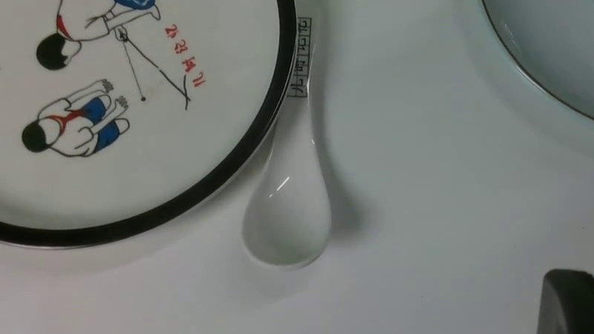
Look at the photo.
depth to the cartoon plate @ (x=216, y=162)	11.6 in
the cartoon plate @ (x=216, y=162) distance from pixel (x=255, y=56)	2.1 in
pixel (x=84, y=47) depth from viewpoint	12.6 in
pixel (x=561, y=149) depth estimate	11.8 in
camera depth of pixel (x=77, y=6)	12.8 in
